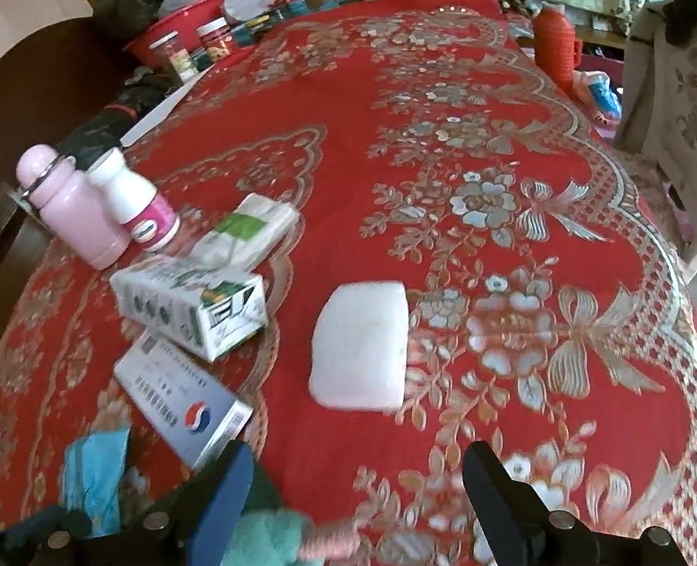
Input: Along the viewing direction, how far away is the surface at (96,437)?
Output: About 7.0 in
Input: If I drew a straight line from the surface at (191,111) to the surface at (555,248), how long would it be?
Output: About 27.1 in
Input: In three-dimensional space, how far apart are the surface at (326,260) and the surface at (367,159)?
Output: About 4.7 in
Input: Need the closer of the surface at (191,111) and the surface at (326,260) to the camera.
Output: The surface at (326,260)
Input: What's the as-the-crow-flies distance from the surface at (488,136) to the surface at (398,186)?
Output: About 4.2 in
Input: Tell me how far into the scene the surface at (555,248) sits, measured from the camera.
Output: About 7.9 in
